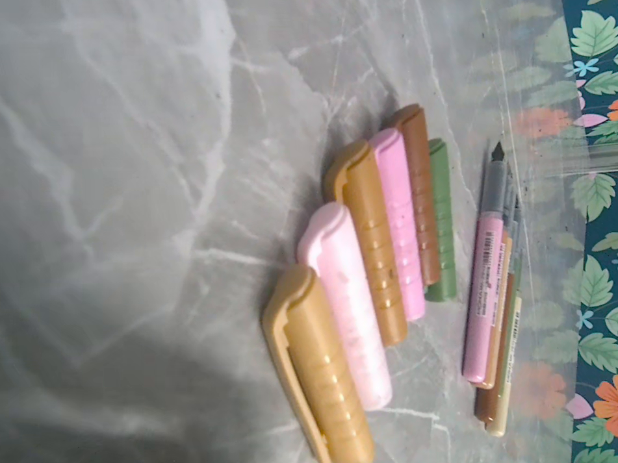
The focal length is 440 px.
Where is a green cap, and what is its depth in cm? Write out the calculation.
Location: (442, 291)
Edges: (440, 139), (440, 301)
Apparent size = 301 − 139 = 162 px
Physical size ≈ 5.8 cm
Distance = focal length × physical size / apparent size = 440 × 5.8 / 162 = 15.8 cm
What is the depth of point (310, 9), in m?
0.116
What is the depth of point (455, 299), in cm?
21.3
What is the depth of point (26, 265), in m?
0.064
